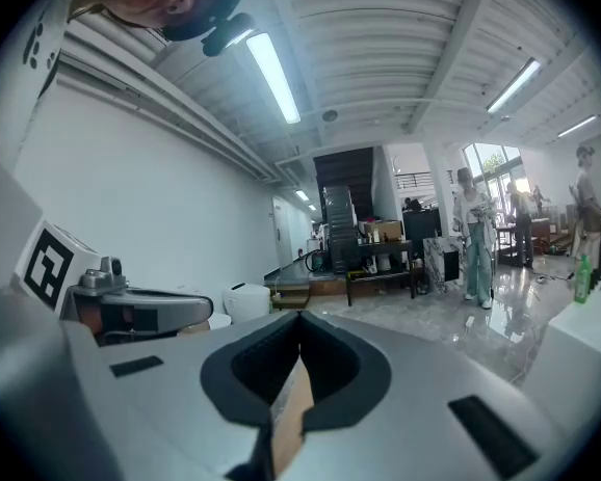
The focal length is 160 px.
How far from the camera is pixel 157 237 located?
1163 mm

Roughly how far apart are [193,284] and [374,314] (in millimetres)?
2133

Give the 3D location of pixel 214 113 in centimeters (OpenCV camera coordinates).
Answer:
(-110.8, -163.7, 153.0)

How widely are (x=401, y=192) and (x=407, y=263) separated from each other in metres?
5.630

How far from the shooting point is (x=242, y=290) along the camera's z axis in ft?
6.271

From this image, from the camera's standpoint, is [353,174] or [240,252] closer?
[240,252]

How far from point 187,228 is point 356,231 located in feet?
8.429

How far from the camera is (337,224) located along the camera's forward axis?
277.1cm

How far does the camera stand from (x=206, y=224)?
1.798 metres

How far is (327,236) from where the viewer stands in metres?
3.692

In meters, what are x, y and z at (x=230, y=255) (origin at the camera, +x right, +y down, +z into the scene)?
(-1.029, 0.217, 2.181)

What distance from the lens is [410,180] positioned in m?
6.277

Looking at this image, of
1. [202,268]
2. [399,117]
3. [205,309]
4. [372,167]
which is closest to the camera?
[205,309]

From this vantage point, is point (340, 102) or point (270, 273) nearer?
point (340, 102)

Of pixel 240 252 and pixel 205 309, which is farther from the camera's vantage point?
pixel 240 252

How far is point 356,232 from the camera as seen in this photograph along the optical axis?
8.950 feet

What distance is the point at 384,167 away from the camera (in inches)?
103.97

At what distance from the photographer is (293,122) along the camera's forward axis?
162.3 centimetres

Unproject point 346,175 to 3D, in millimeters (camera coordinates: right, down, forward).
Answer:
(1045, -1475, 3297)

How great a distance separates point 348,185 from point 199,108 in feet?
10.316

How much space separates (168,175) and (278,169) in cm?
226.9

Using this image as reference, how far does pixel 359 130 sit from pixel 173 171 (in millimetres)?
2853

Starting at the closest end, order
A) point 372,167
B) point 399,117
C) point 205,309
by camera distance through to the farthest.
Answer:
point 205,309 → point 399,117 → point 372,167
